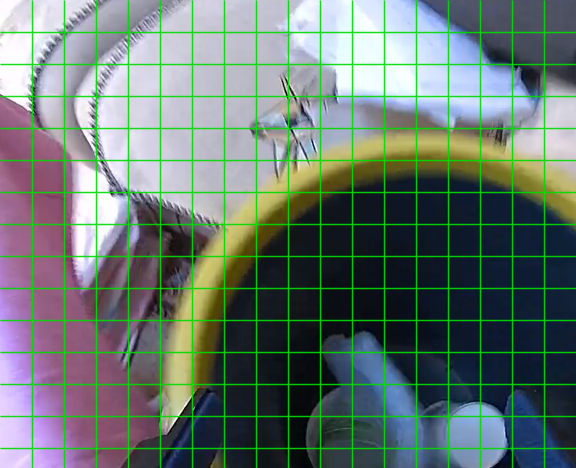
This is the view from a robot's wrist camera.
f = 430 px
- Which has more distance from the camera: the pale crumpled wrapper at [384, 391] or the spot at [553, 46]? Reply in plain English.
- The farther one is the spot at [553, 46].
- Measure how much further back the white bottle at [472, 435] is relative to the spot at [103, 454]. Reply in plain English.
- By about 13.7 centimetres.
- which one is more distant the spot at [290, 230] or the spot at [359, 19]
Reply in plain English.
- The spot at [359, 19] is the farther one.
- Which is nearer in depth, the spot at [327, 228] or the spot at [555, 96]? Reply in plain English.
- That's the spot at [327, 228].
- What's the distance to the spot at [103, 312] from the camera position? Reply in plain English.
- 77.1 centimetres from the camera.
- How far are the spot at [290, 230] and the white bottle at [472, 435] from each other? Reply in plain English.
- I'd say 18.6 centimetres.
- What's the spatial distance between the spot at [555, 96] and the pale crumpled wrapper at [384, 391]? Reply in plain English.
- Close to 35.5 centimetres.
